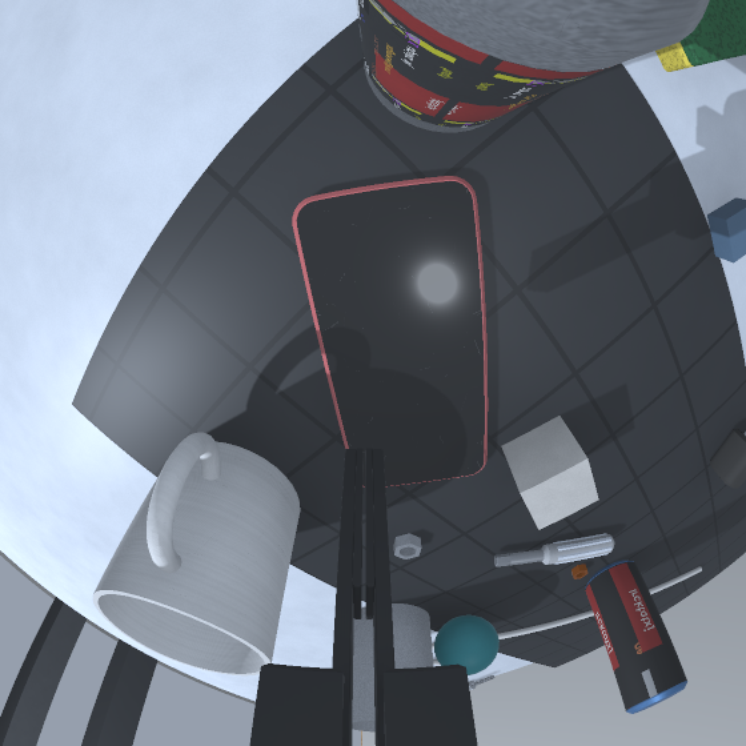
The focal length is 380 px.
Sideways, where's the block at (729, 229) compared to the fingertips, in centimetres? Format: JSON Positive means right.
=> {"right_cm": 17}
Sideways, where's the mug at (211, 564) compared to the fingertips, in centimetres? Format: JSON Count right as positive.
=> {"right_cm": -6}
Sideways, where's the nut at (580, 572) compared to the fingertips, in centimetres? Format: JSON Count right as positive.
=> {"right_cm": 17}
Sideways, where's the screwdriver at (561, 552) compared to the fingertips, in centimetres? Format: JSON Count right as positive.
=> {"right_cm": 13}
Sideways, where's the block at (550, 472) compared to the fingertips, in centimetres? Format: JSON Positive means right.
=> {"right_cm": 8}
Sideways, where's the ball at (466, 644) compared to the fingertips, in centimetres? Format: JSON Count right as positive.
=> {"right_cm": 8}
